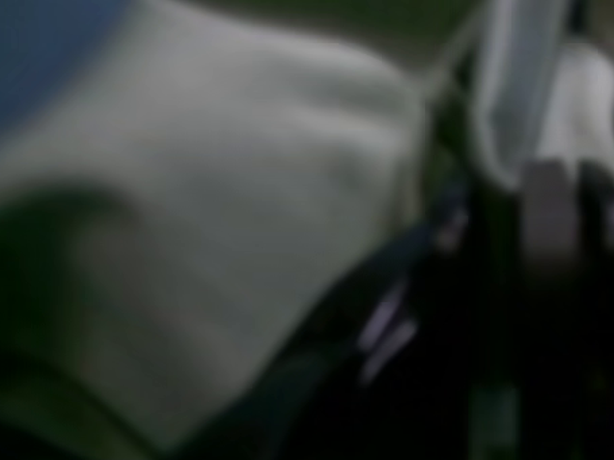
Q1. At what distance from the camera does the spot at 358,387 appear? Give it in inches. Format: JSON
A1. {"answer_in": 3.1}

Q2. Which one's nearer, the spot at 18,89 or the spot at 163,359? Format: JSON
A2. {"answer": "spot at 163,359"}

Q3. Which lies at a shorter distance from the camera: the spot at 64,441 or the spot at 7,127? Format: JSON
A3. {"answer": "spot at 64,441"}

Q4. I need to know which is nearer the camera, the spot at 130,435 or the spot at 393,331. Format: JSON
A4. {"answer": "spot at 393,331"}

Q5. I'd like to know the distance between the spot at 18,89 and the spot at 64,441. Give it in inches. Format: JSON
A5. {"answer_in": 3.1}

